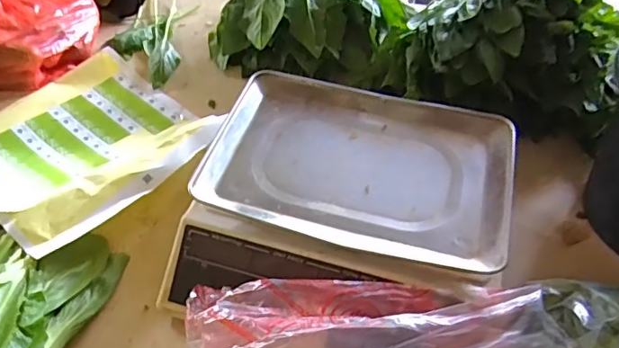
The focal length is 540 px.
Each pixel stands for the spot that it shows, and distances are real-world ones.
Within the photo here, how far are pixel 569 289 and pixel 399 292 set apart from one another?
0.611 ft

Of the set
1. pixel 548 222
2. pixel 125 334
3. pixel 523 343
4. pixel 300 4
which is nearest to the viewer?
pixel 523 343

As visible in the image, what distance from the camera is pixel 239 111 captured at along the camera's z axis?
663 mm

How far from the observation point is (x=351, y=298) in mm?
508

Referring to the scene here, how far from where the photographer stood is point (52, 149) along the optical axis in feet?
2.46

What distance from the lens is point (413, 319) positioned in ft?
1.55

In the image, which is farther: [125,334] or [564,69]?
[564,69]

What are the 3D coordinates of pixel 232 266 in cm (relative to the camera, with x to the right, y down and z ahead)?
(-8.4, 10.0, 57.3)

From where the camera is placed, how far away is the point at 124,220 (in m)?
0.67

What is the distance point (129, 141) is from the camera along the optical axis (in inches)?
30.14

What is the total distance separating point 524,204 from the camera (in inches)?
28.22

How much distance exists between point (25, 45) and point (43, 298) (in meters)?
0.44

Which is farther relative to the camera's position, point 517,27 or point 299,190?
point 517,27

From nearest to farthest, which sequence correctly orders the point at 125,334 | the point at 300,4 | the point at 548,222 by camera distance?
the point at 125,334
the point at 548,222
the point at 300,4

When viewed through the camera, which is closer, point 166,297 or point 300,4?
point 166,297

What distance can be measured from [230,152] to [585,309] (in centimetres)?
39.3

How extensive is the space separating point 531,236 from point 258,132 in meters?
0.36

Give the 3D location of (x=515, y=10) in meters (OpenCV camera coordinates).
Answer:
(0.283, -0.225, 0.779)

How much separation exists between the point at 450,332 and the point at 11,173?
1.881 feet

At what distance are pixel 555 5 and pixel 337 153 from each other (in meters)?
0.36

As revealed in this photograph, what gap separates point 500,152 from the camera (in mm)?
637

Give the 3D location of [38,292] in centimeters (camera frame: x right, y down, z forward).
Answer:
(-29.0, 12.7, 55.1)

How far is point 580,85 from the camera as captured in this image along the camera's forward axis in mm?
745
